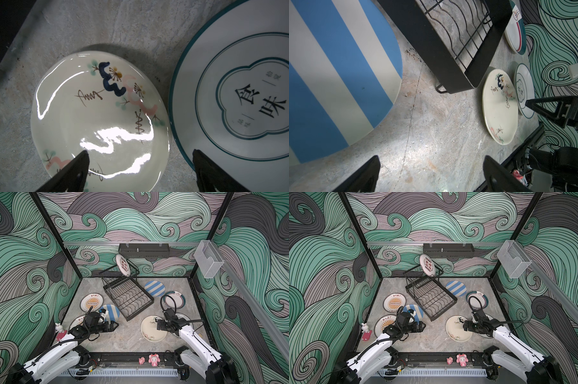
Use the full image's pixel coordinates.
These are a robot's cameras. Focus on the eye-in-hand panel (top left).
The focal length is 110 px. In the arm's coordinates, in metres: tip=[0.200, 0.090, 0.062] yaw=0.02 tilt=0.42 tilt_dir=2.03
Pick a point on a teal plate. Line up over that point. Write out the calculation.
Teal plate: pixel (207, 58)
Where the gripper would land: (146, 131)
Gap right in the picture ~ 0.070 m
Gap up in the picture ~ 0.087 m
Picture right, in the arm's axes = (cos(yaw), sin(yaw)) = (cos(0.02), sin(0.02)) = (1.000, 0.020)
Picture up, in the arm's axes = (-sin(yaw), cos(yaw)) = (-0.020, 1.000)
Move = gap right * picture right + gap up * picture up = 0.070 * (1.000, 0.020) + 0.087 * (-0.020, 1.000) = (0.068, 0.088) m
Target = tip + move = (0.200, 0.090) + (0.068, 0.088) = (0.268, 0.178) m
Distance to move = sqrt(0.068**2 + 0.088**2) = 0.111 m
Lined up already (within 0.02 m)? 0.111 >= 0.02, so no
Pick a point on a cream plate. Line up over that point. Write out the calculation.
Cream plate: pixel (85, 120)
Where the gripper would land: (146, 131)
Gap right in the picture ~ -0.095 m
Gap up in the picture ~ 0.007 m
Picture right, in the arm's axes = (cos(yaw), sin(yaw)) = (cos(0.02), sin(0.02)) = (1.000, 0.020)
Picture up, in the arm's axes = (-sin(yaw), cos(yaw)) = (-0.020, 1.000)
Move = gap right * picture right + gap up * picture up = -0.095 * (1.000, 0.020) + 0.007 * (-0.020, 1.000) = (-0.095, 0.005) m
Target = tip + move = (0.200, 0.090) + (-0.095, 0.005) = (0.105, 0.095) m
Distance to move = sqrt((-0.095)**2 + 0.005**2) = 0.095 m
Lined up already (within 0.02 m)? 0.095 >= 0.02, so no
